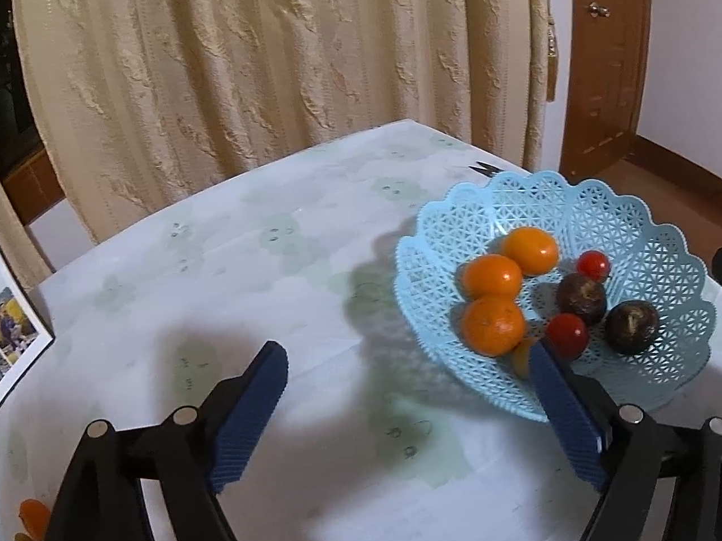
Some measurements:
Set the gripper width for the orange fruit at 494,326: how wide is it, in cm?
It's about 3.8 cm across.
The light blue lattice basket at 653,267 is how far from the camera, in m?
It's about 0.215 m away.
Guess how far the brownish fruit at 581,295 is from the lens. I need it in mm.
It's about 206 mm away.
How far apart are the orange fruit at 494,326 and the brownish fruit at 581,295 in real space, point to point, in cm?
6.7 cm
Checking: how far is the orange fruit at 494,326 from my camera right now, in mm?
Close to 193 mm.
